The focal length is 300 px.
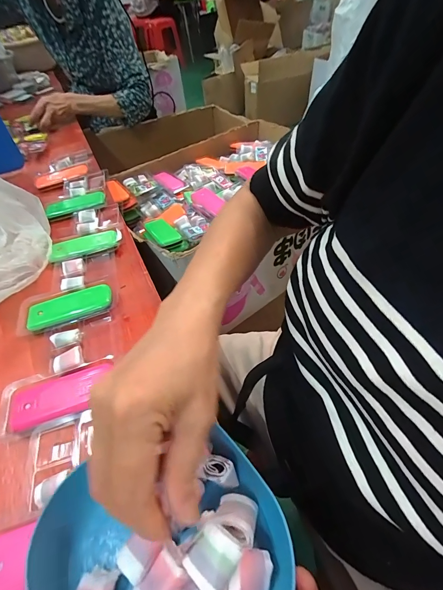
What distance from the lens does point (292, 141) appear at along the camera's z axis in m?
0.271

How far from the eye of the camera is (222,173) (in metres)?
0.706

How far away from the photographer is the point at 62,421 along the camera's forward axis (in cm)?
28.7

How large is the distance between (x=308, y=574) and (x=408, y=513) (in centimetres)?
7.5

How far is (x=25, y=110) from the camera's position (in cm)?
98.9

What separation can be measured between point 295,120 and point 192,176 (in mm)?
2216

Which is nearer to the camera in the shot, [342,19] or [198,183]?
[198,183]

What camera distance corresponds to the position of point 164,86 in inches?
59.35

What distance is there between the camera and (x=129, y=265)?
448mm

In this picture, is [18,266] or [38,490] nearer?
[38,490]

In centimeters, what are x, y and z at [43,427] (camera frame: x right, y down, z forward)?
(-16.6, 12.4, 28.4)

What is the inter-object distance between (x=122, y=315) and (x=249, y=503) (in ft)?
0.857

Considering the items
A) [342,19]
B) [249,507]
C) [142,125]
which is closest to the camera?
[249,507]

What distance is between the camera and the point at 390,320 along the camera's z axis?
19.5cm

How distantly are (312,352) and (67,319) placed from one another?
0.288 metres

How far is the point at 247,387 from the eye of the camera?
34.4 cm

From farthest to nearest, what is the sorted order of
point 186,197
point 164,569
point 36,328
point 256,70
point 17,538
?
1. point 256,70
2. point 186,197
3. point 36,328
4. point 17,538
5. point 164,569

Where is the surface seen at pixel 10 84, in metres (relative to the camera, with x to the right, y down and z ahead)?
(-0.716, -0.716, 1.029)

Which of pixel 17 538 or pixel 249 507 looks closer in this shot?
pixel 249 507

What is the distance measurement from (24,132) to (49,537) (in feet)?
3.029

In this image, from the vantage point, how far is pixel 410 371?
17.9 cm

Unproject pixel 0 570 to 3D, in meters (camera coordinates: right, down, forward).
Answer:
(-0.161, 0.200, 0.220)

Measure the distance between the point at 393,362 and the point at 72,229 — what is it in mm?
491
